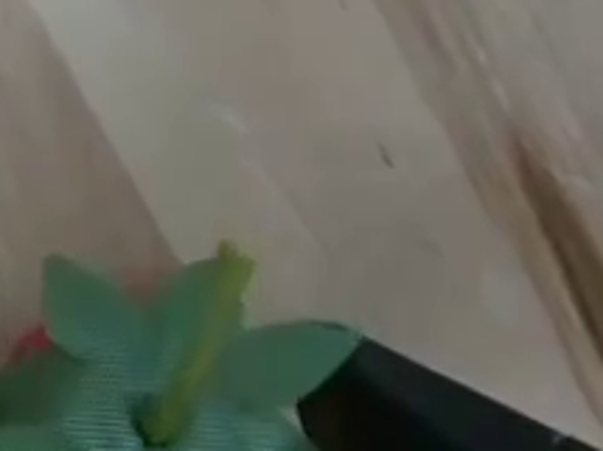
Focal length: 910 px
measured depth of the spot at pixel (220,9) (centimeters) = 10.1
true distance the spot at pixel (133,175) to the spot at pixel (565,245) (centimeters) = 4.8
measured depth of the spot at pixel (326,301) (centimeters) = 11.0
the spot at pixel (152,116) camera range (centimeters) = 10.3
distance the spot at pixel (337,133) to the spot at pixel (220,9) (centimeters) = 1.9
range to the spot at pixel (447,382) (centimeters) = 9.3
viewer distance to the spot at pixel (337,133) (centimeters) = 10.6
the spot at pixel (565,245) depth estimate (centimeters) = 11.1
